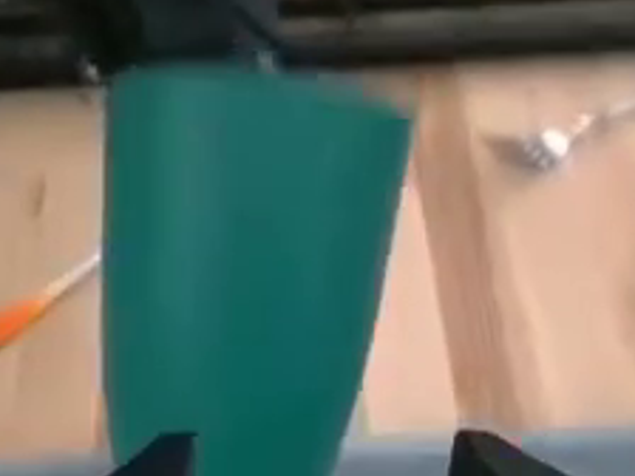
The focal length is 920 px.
| point 593,137 z distance from camera | 0.559 meters |
| point 290,293 distance to camera | 0.200 meters |
| line length point 49,318 to point 290,293 | 0.308 meters |
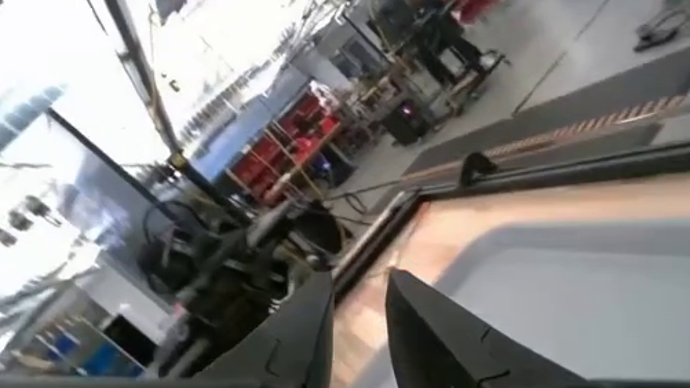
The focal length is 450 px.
| point 55,348 z distance from camera | 4.095 meters |
| point 284,370 distance to camera | 0.060 meters |
| line length point 586,105 to point 284,370 | 3.042 meters |
